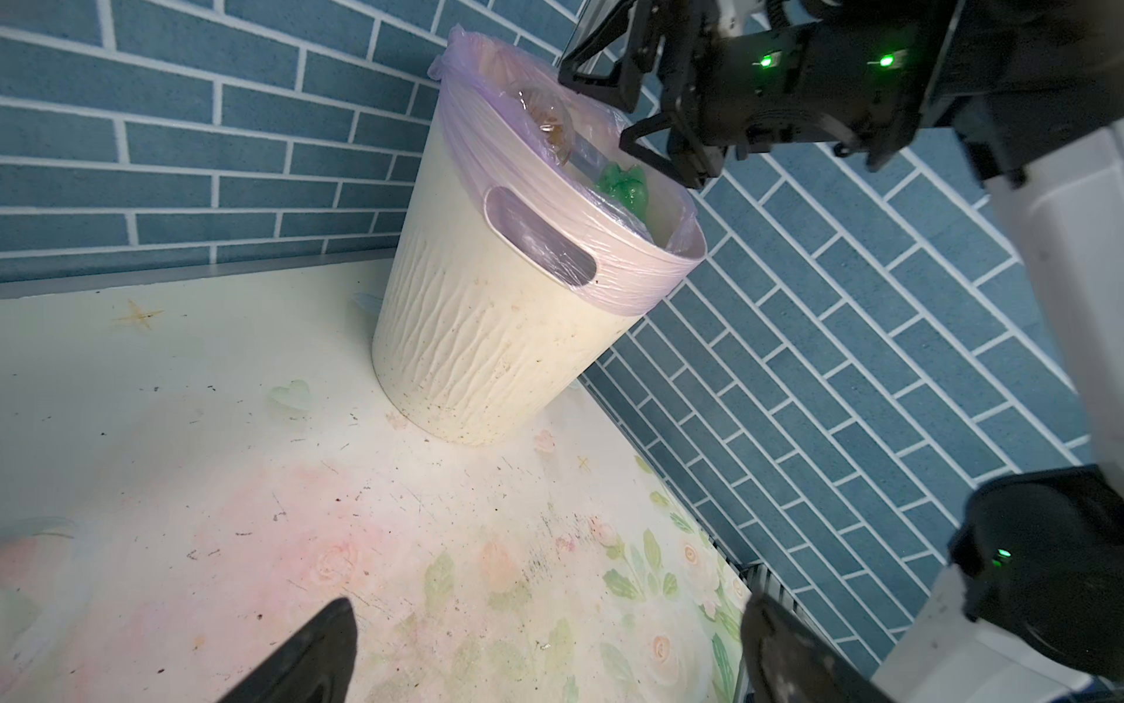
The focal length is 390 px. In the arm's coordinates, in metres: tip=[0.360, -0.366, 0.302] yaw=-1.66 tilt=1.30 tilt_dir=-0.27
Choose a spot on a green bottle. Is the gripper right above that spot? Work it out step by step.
Green bottle: pixel (624, 185)
Where the gripper would land: below the picture
Error right in the picture ≈ 0.110 m
Error up in the picture ≈ 0.420 m
Picture right, in the arm's axes = (cos(yaw), sin(yaw)) = (cos(-1.66), sin(-1.66)) = (-0.089, -0.996)
Picture up, in the arm's axes = (-sin(yaw), cos(yaw)) = (0.996, -0.089)
Move = error right * picture right + error up * picture up = 0.110 * (-0.089, -0.996) + 0.420 * (0.996, -0.089) = (0.409, -0.147) m
Target = tip + move = (0.360, -0.366) + (0.409, -0.147) = (0.769, -0.513) m
Distance to move = sqrt(0.409^2 + (-0.147)^2) = 0.435 m
Lined up (within 0.02 m)? 0.435 >= 0.02, so no
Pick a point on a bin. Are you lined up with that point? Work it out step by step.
Bin: pixel (486, 340)
Where the gripper would land: below the picture
Error right in the picture ≈ 0.022 m
Error up in the picture ≈ 0.238 m
Picture right, in the arm's axes = (cos(yaw), sin(yaw)) = (cos(-1.66), sin(-1.66)) = (-0.089, -0.996)
Picture up, in the arm's axes = (-sin(yaw), cos(yaw)) = (0.996, -0.089)
Move = error right * picture right + error up * picture up = 0.022 * (-0.089, -0.996) + 0.238 * (0.996, -0.089) = (0.235, -0.043) m
Target = tip + move = (0.360, -0.366) + (0.235, -0.043) = (0.595, -0.409) m
Distance to move = sqrt(0.235^2 + (-0.043)^2) = 0.239 m
Lined up (within 0.02 m)? 0.239 >= 0.02, so no
